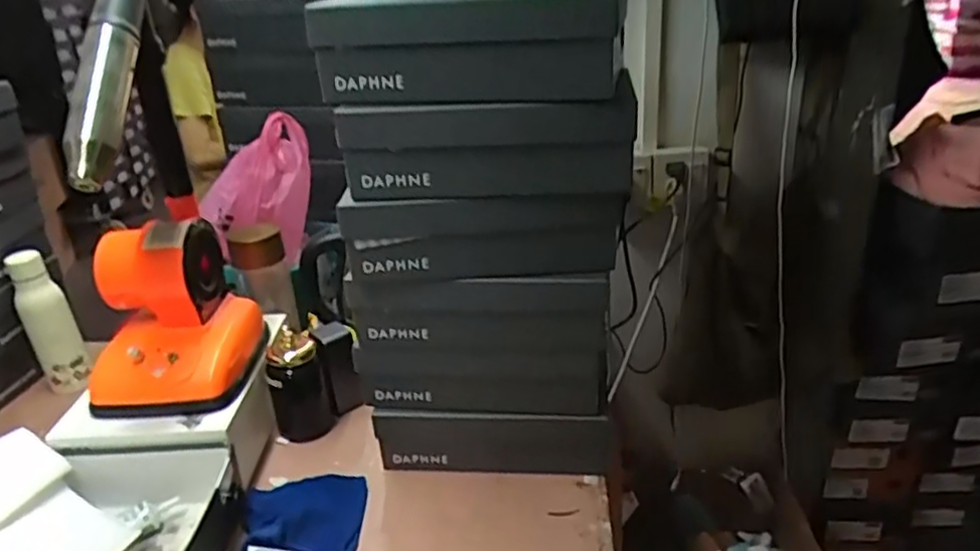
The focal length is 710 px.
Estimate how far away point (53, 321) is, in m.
1.088
